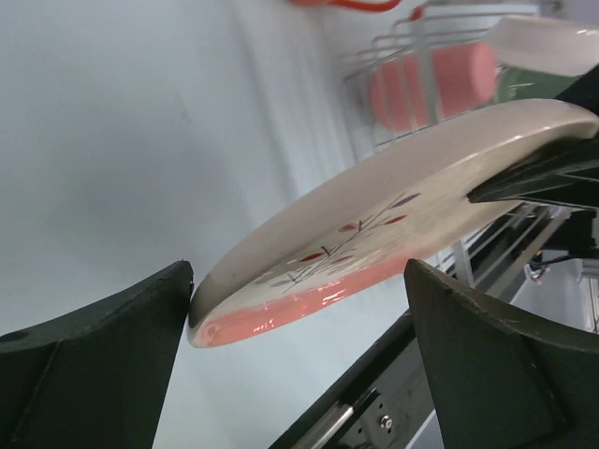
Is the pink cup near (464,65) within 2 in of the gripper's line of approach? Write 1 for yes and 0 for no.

0

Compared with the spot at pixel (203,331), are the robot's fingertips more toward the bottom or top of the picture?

Top.

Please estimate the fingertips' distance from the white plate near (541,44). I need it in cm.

43.5 cm.

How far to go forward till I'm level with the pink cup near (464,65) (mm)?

231 mm.

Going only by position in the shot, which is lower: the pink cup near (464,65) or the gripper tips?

The gripper tips.

